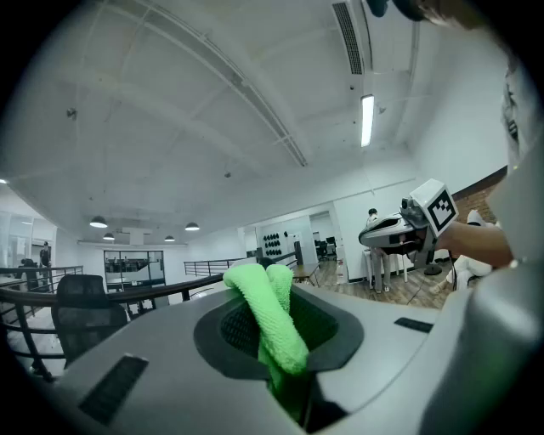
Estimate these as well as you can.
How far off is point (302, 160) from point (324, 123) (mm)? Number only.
1187

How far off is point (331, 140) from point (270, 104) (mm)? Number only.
1871

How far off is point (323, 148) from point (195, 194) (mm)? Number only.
4825

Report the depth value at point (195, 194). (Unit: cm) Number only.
459.7

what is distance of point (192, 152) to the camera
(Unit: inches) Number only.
106.5

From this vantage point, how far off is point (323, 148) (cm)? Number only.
319.2

